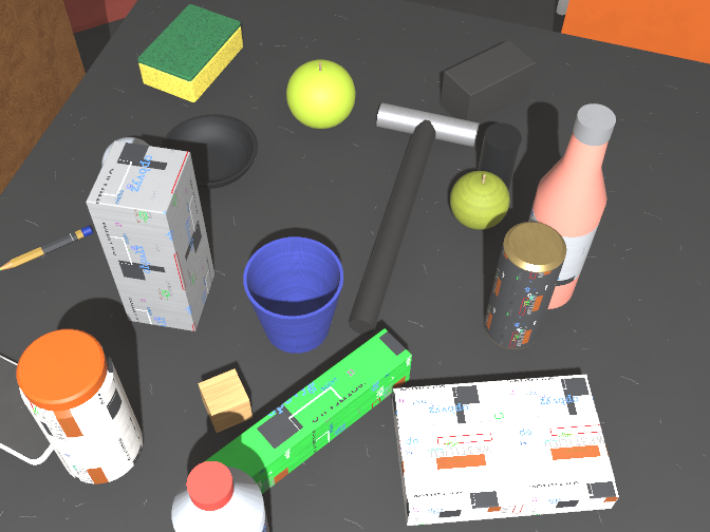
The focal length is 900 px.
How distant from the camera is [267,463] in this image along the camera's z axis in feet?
2.387

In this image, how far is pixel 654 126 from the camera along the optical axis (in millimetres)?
1019

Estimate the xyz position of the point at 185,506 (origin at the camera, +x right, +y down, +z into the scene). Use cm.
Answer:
(-11.6, 16.5, 61.8)

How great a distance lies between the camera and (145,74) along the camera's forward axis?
3.385 feet

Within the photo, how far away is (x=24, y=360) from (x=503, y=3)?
196.0cm

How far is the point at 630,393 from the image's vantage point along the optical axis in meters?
0.821

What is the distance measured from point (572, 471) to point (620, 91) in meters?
0.502

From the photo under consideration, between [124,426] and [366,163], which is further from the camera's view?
[366,163]

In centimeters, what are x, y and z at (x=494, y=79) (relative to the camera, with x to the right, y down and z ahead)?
(15.4, -20.5, 98.6)

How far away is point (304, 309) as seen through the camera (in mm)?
865

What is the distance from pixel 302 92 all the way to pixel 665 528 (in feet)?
1.820

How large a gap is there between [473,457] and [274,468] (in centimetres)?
16.6

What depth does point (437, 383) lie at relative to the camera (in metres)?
0.825

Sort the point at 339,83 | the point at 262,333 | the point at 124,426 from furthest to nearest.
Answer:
the point at 339,83 → the point at 262,333 → the point at 124,426

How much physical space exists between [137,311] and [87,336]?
0.167m

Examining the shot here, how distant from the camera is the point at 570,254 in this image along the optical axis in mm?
801

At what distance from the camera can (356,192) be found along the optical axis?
0.957m

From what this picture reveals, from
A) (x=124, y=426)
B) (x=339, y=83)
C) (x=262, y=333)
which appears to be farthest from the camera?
(x=339, y=83)

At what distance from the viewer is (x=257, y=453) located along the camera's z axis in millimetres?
733

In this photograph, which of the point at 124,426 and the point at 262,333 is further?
the point at 262,333

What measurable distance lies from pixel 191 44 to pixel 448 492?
1.943ft

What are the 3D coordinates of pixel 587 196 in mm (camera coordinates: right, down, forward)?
(194, -58, 748)
